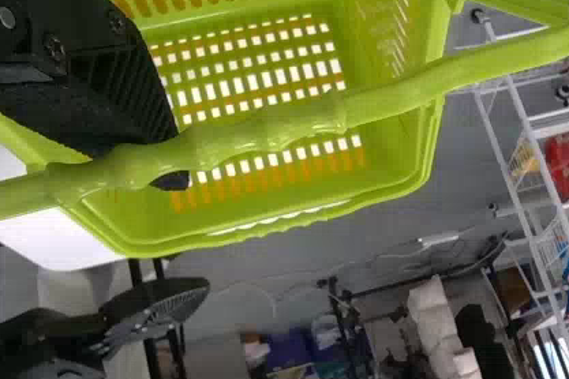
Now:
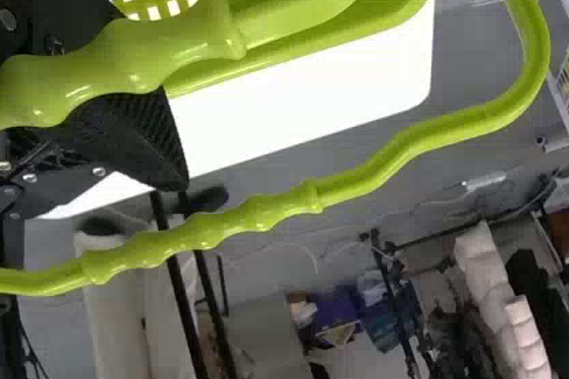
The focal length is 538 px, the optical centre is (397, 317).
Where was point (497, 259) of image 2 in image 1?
[447, 312]
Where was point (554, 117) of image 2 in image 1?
[505, 190]
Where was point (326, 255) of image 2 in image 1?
[284, 299]
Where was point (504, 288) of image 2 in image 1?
[453, 340]
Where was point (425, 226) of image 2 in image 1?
[381, 277]
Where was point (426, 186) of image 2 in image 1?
[385, 240]
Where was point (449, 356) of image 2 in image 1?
out of view
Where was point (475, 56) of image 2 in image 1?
hidden
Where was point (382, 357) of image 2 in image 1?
out of view
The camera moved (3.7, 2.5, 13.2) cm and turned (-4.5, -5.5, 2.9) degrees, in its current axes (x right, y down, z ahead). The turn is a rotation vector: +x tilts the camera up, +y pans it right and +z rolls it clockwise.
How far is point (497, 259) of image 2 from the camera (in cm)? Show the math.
Same point in image 1: (447, 312)
Lens distortion: small
With the camera's turn undone = (447, 312) rotated by (4.5, 5.5, -2.9) degrees = (499, 265)
Disparity in y = 265 - 259 = 6 px, too small to triangulate
Estimated depth ≈ 324.7 cm
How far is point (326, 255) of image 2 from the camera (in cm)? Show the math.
Same point in image 1: (284, 299)
Lens distortion: small
With the camera's turn undone = (284, 299) rotated by (4.5, 5.5, -2.9) degrees = (335, 261)
Disparity in x = 335 - 326 = 9 px, too small to triangulate
Estimated depth ≈ 347.6 cm
